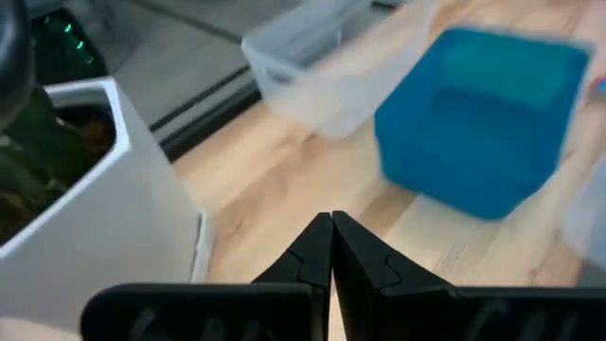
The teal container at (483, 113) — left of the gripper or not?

No

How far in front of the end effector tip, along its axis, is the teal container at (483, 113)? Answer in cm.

It's 23.5 centimetres.

